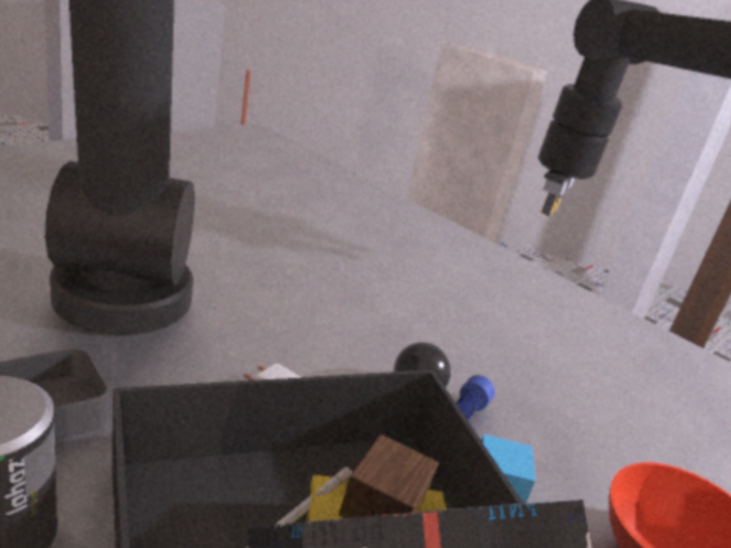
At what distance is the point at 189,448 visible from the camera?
0.538 meters

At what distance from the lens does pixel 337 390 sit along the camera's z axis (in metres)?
0.559

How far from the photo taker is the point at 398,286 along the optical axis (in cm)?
87.6

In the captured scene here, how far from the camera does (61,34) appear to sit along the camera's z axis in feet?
6.665

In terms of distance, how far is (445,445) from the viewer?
561 millimetres

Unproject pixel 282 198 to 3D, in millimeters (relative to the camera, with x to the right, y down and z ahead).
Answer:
(-129, -117, 1063)

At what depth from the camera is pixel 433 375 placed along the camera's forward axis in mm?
582

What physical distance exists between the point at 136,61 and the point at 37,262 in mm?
314

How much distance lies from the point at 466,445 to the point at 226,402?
19.0 centimetres

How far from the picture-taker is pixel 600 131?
780 mm

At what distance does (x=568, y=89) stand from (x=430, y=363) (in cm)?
37.0

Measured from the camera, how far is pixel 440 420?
56.8 cm

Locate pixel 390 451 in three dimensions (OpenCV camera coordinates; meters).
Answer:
(0.018, 0.128, 0.488)

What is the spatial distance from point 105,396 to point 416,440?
0.876ft

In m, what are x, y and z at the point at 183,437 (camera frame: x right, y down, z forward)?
(-0.142, 0.128, 0.530)

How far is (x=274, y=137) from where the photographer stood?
4.351 ft
